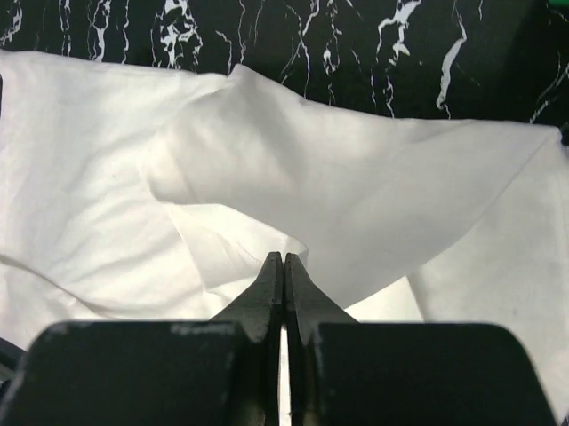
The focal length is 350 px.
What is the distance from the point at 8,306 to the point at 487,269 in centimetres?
57.0

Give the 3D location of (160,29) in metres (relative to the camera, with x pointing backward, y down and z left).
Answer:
(-0.344, -0.187, 0.127)

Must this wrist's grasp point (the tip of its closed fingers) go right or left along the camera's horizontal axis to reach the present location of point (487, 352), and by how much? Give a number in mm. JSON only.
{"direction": "right", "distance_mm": 21}

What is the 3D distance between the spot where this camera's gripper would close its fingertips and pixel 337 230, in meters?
0.153

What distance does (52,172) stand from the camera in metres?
0.414

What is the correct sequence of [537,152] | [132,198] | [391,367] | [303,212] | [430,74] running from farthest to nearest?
[132,198] > [303,212] > [430,74] > [537,152] > [391,367]

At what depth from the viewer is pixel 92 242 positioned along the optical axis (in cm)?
39.3

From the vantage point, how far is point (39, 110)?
0.418 m

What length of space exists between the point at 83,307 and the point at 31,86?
0.277 metres

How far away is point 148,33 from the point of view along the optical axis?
350mm

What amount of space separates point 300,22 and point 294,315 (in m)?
0.276

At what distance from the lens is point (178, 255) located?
1.128ft

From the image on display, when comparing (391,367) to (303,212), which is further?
(303,212)

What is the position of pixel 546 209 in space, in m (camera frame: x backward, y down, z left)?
(-0.225, -0.005, -0.169)

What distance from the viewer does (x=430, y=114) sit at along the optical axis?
25.2 centimetres

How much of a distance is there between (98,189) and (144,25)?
0.180m

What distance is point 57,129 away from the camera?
408 mm

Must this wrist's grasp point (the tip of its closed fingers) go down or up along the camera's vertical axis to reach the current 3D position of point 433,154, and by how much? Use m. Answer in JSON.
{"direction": "up", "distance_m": 0.066}

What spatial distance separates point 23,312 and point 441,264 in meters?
0.509

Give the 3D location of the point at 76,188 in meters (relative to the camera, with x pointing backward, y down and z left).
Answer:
(-0.399, -0.033, 0.245)

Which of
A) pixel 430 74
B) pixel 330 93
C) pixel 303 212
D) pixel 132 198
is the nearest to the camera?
pixel 430 74

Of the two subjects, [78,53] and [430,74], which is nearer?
[430,74]

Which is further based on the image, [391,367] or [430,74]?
[430,74]

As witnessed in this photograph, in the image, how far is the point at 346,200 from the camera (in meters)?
0.295

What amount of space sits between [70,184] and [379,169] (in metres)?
0.349

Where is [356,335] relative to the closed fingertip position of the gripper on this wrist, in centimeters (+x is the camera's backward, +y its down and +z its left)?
(11.6, -0.8, -0.8)

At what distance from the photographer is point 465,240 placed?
0.245 metres
